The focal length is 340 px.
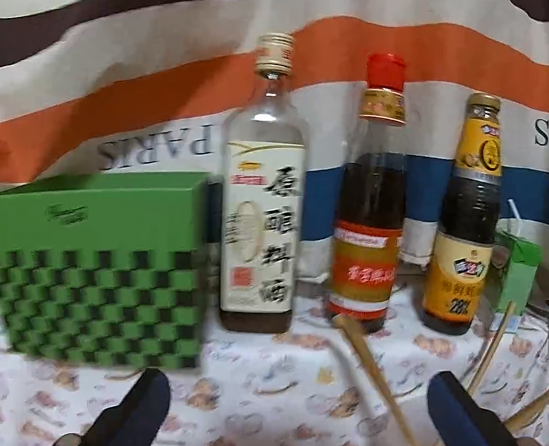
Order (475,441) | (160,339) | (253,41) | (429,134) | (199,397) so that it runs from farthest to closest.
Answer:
1. (253,41)
2. (429,134)
3. (199,397)
4. (160,339)
5. (475,441)

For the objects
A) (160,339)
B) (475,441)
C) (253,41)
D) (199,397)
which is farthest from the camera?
(253,41)

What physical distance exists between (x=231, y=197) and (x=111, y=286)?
0.365ft

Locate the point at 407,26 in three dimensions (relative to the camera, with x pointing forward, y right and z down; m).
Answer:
(0.285, 0.129, -0.209)

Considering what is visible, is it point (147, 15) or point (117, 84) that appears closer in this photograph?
point (147, 15)

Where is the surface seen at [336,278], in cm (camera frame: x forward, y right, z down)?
(30.0, 5.7, 5.0)

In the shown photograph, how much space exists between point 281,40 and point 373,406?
0.343m

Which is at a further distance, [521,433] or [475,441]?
[521,433]

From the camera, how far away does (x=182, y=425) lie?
26.1 centimetres

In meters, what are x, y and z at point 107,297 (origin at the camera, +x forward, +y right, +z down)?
(0.206, -0.116, 0.047)

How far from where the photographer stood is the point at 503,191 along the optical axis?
1.069 feet

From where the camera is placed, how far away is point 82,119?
26.1 cm

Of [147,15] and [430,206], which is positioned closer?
[147,15]

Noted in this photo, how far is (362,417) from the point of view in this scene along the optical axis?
11.14 inches

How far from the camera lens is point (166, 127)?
331 mm

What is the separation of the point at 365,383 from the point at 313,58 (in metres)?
0.299

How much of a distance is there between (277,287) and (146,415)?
0.199 meters

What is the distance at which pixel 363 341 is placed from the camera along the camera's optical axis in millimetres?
227

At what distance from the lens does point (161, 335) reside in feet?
0.715

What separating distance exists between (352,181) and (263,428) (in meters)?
0.241

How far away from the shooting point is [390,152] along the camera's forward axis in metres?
0.277

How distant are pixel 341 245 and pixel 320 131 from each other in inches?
4.02

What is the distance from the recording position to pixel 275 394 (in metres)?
0.265
